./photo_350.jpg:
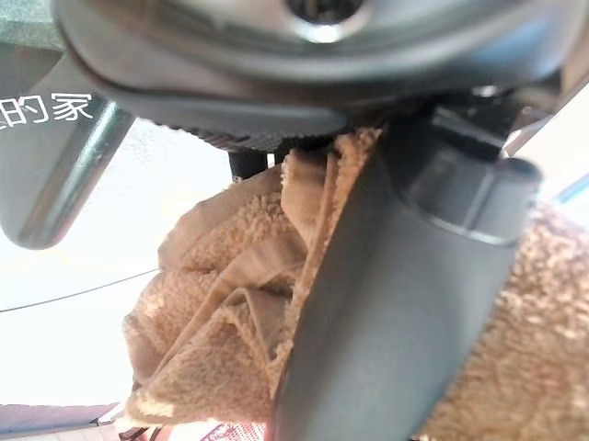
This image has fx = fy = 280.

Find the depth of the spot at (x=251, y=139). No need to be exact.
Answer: 77mm.
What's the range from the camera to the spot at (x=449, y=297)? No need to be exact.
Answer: 63mm.
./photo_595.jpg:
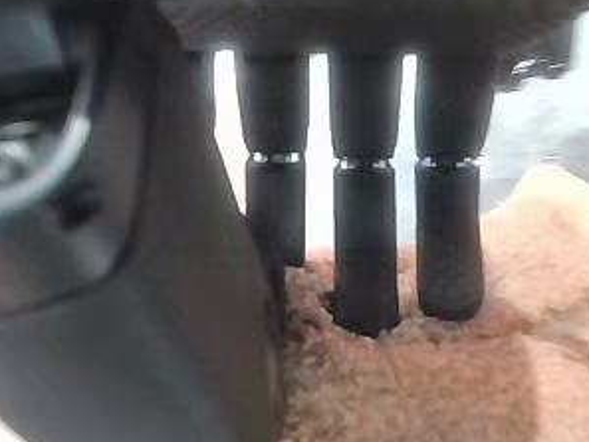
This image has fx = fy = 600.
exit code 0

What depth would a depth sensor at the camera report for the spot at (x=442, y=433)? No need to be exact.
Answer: 110mm.
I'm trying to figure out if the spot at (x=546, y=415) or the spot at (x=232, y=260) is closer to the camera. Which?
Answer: The spot at (x=232, y=260).
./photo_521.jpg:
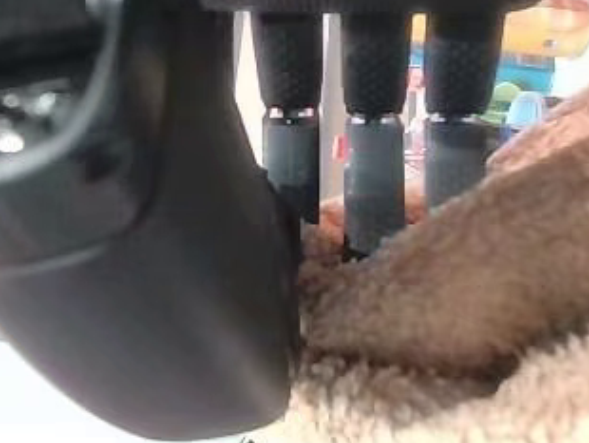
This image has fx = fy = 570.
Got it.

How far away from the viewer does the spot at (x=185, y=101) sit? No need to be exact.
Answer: 60mm.
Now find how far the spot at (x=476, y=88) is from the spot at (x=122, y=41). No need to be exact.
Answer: 96mm.
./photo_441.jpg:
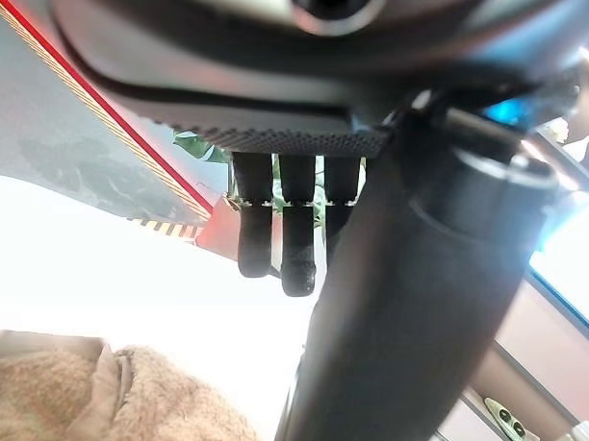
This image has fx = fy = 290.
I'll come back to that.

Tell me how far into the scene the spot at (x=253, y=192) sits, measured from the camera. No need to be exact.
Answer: 125mm.
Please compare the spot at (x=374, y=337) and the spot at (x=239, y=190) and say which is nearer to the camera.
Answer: The spot at (x=374, y=337).
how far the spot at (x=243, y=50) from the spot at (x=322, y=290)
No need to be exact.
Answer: 54mm.
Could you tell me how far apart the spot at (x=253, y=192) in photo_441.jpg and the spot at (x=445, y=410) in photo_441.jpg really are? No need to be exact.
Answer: 98mm.
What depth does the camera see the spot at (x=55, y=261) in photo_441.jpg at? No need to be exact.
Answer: 210mm.
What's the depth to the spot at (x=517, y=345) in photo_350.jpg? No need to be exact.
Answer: 71mm.
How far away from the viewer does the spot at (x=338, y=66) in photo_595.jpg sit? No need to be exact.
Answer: 113mm.
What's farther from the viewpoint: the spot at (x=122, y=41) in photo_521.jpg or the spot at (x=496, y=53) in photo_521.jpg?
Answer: The spot at (x=496, y=53) in photo_521.jpg.
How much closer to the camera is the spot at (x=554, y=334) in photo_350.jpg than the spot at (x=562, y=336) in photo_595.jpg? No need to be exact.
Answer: 56mm.
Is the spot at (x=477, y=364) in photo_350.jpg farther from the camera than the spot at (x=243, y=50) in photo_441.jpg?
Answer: Yes.
